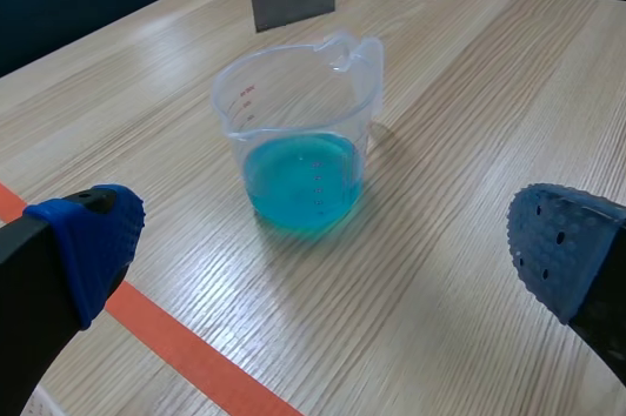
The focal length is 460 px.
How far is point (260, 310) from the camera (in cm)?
25.3
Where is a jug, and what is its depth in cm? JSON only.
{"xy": [294, 106], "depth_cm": 31.8}
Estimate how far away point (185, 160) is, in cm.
35.7
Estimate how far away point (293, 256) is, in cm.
27.7
